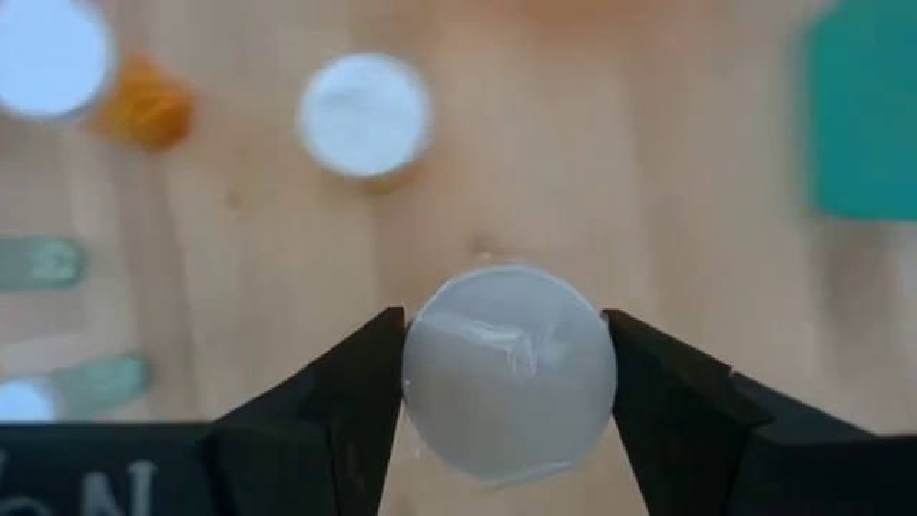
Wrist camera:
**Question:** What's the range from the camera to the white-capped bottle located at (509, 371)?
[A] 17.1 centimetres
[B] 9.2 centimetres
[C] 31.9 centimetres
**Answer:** B

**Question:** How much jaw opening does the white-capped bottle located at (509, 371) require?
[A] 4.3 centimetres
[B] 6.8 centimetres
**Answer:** A

